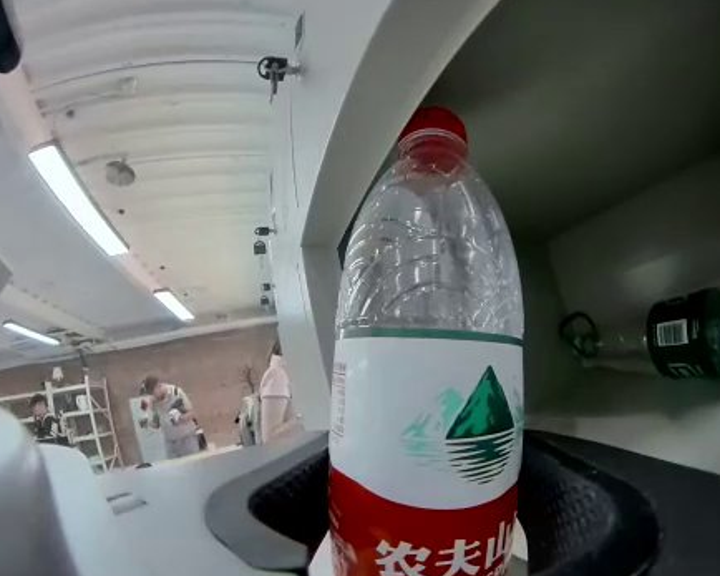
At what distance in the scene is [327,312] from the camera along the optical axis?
0.582 ft

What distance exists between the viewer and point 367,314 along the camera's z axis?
0.08m

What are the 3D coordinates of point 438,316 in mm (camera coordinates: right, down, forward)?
(22, 8, 67)

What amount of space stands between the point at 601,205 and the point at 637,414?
261 mm

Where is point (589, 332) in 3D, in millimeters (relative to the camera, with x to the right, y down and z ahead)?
(355, 69, 282)

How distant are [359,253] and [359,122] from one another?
56 mm

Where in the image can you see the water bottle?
[425,425]

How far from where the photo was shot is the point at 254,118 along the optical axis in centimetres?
140.1

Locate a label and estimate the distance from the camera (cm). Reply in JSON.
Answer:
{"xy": [428, 532], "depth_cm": 5.1}

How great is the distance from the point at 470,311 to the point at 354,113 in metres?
0.09

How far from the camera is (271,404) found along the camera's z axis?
954mm

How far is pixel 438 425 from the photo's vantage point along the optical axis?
0.06 meters

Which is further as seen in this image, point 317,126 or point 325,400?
point 325,400

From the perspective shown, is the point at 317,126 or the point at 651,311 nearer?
the point at 317,126

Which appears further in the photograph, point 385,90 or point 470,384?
point 385,90

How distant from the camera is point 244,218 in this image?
233.2 centimetres

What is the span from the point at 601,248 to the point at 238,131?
75.11 inches

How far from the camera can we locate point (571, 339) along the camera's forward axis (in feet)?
0.99

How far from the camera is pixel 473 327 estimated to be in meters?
0.07
